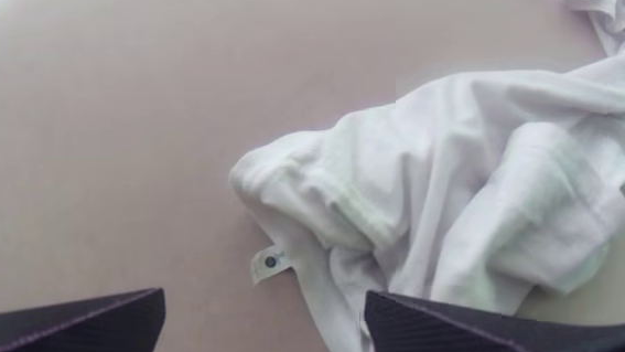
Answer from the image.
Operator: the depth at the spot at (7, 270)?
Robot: 20.7 cm
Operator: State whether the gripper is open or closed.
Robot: The gripper is open, with a clear gap between its two fingers.
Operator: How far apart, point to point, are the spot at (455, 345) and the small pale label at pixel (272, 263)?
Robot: 15.9 cm
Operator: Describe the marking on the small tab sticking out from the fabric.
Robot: It has a dark round spot on it.
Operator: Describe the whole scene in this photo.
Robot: A crumpled white garment or cloth lies on a plain, pinkish-beige surface, filling much of the right side of the view. A small pale tab sticks out from its edge. Two dark gripper fingers reach in from the bottom of the photo.
